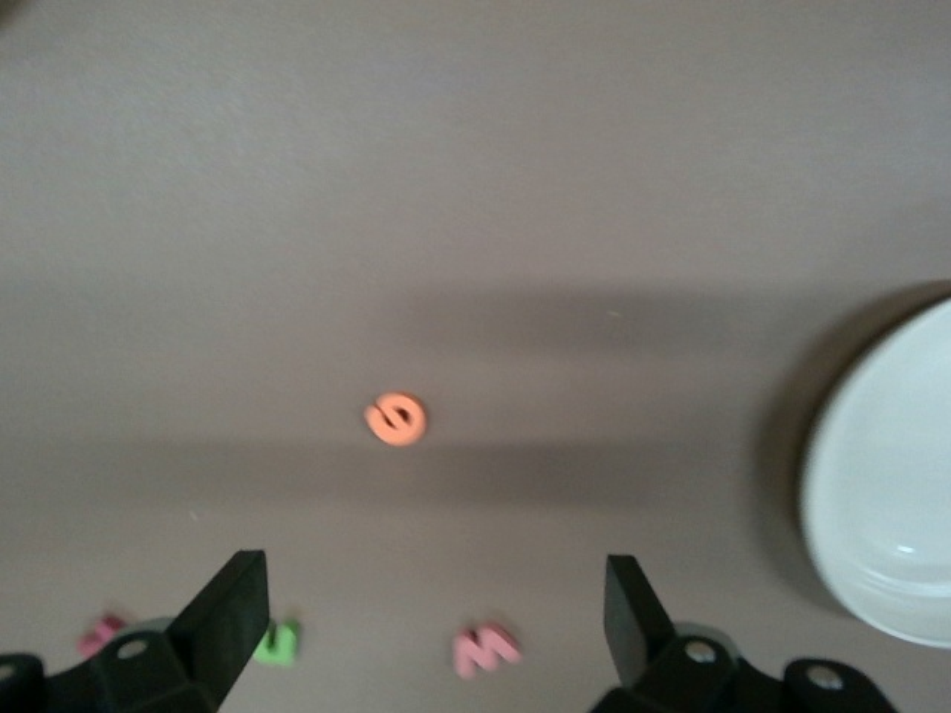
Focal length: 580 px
What's the approach distance from the fingertips to the beige plate @ (892, 490)?
13.2 centimetres
Looking at the image, does the beige plate @ (892, 490) sit to the right of the end effector? True or false?
true
